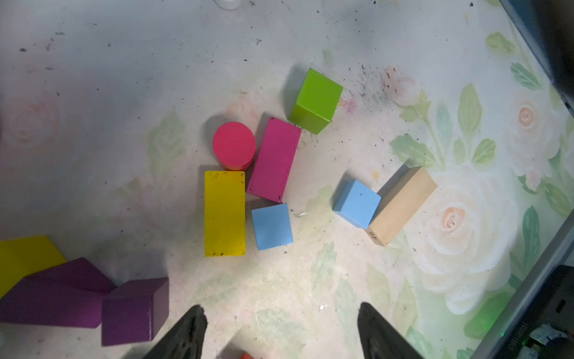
Input: Does the blue block near <357, 202> have a width larger than 0.01 m?
[1] Yes
[2] No
Output: [1] Yes
Input: Looking at the picture, what's the actual width of the yellow rectangular brick near <224, 182>?
[1] 0.13 m
[2] 0.03 m
[3] 0.06 m
Output: [2] 0.03 m
